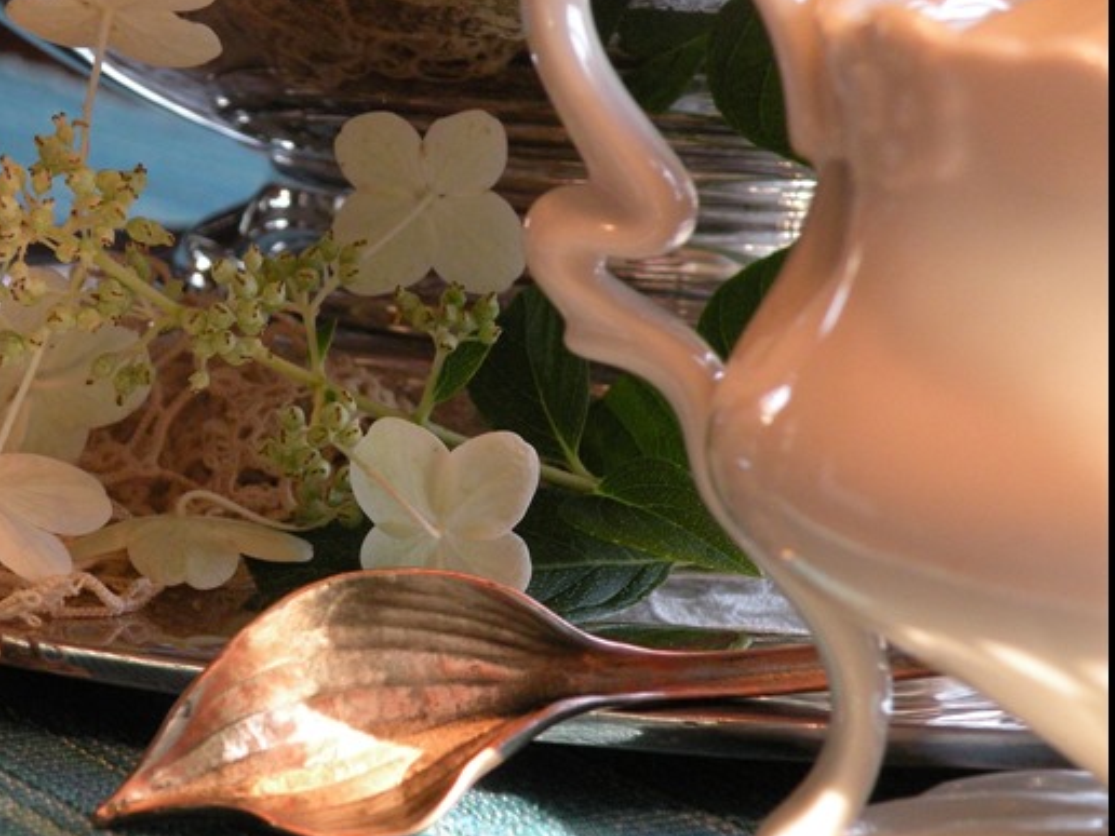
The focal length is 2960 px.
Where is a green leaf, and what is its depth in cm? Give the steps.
Location: (657, 517)
Opposite edges: (573, 497), (755, 567)
Size in the image = √((755 − 573)² + (567 − 497)²) = 195 px
Real size ≈ 3.1 cm
Distance = focal length × real size ÷ size in the image = 2960 × 3.1 ÷ 195 = 47.1 cm
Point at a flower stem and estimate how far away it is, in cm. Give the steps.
Location: (437, 430)
Opposite edges: (260, 357), (593, 487)
Size in the image = √((593 − 260)² + (487 − 357)²) = 357 px
Real size ≈ 6.0 cm
Distance = focal length × real size ÷ size in the image = 2960 × 6.0 ÷ 357 = 49.7 cm
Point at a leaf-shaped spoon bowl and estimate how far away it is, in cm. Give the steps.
Location: (400, 700)
Opposite edges: (102, 804), (809, 649)
Size in the image = √((809 − 102)² + (804 − 649)²) = 724 px
Real size ≈ 10.3 cm
Distance = focal length × real size ÷ size in the image = 2960 × 10.3 ÷ 724 = 42.1 cm
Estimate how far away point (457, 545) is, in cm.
46.7
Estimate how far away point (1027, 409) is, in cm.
36.2
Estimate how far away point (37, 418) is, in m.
0.500
